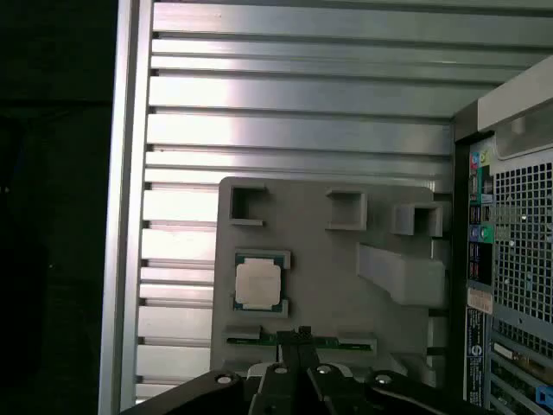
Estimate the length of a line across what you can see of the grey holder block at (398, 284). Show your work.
Actual span: about 2.9 cm
Edges: (395, 301), (405, 255)
Apparent span = sqrt((405 - 395)^2 + (301 - 255)^2) = 47 px
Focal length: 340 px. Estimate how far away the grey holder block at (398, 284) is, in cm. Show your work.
Depth = focal length * actual span / apparent span = 340 * 2.9 / 47 = 21.0 cm
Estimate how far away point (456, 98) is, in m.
0.358
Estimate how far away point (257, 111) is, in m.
0.359
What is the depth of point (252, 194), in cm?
34.7
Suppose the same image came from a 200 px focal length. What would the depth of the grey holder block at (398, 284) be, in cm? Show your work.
Depth = focal length * actual span / apparent span = 200 * 2.9 / 47 = 12.3 cm
